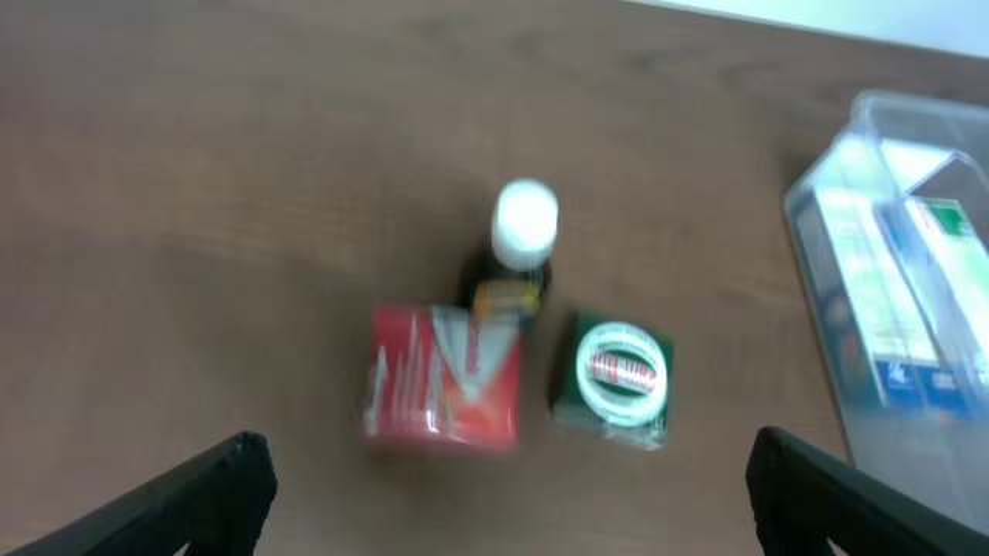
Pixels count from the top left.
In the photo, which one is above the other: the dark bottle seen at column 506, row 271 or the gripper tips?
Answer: the dark bottle seen at column 506, row 271
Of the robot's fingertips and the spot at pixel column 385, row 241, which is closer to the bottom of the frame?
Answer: the robot's fingertips
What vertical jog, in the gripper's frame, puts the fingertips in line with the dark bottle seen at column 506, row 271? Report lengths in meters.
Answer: down by 0.039 m
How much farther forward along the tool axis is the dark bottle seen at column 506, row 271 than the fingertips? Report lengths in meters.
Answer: about 0.165 m
